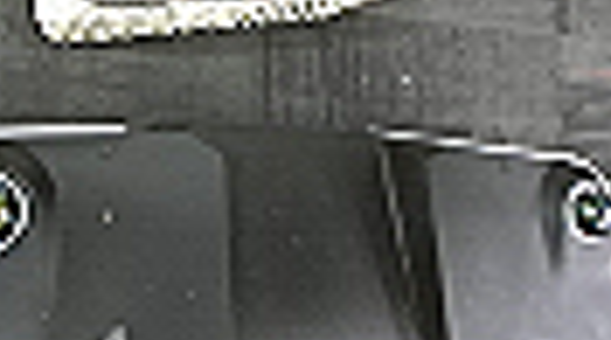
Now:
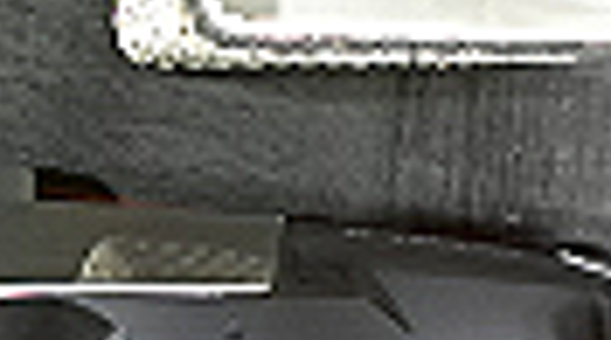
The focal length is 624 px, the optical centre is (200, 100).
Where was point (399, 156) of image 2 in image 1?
[272, 92]
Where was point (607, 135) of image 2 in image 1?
[440, 62]
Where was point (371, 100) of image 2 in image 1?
[244, 53]
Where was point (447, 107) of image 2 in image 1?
[305, 52]
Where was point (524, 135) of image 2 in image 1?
[371, 68]
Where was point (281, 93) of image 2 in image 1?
[172, 54]
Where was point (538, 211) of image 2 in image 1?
[391, 124]
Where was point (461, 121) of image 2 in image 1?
[318, 61]
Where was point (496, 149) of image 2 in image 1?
[350, 80]
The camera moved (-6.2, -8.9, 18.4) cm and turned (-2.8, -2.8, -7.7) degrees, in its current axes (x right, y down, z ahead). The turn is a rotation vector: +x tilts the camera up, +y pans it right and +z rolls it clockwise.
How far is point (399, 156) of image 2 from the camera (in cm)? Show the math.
Same point in image 1: (272, 92)
Lens distortion: small
Without the rotation = (272, 92) rotated by (2.8, 2.8, 7.7) degrees = (306, 73)
Shift in x = 306 - 399 = -93 px
Pixels from centre = 306 - 200 = 106 px
Depth = (focal length · move right - pixels from centre · move ahead) / shift = (624 · (-6.2) - 106 · 18.4) / (-93) = (-3868.8 - 1950.4) / (-93) = -5819.2 / (-93) = 62.6 cm
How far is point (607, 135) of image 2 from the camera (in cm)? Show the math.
Same point in image 1: (440, 62)
Lens distortion: small
Without the rotation = (440, 62) rotated by (2.8, 2.8, 7.7) degrees = (481, 66)
Shift in x = 481 - 607 = -126 px
Pixels from centre = 481 - 200 = 281 px
Depth = (focal length · move right - pixels from centre · move ahead) / shift = (624 · (-6.2) - 281 · 18.4) / (-126) = (-3868.8 - 5170.4) / (-126) = -9039.2 / (-126) = 71.7 cm
